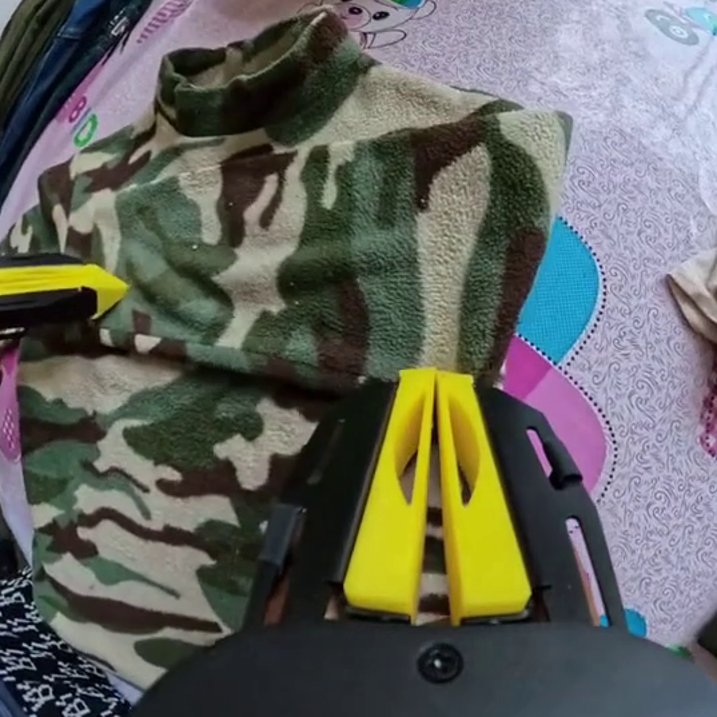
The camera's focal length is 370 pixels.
Comparing how far the spot at (x=613, y=298) and the spot at (x=245, y=234) are from the camera, the farther is the spot at (x=245, y=234).
From the spot at (x=684, y=315) to the spot at (x=443, y=159) it is 7.2 inches.
Relative to the camera, the spot at (x=443, y=159) sits at a depth of 8.1 inches.
Of the spot at (x=684, y=315) and the spot at (x=281, y=48), the one in front from the camera's view is the spot at (x=684, y=315).
The spot at (x=533, y=253) appears at a camera distance of 7.1 inches.
The spot at (x=598, y=64) and the spot at (x=245, y=234) sit about 12.0 inches from each other.
The camera's distance to the spot at (x=598, y=64) comes out to 7.8 inches.
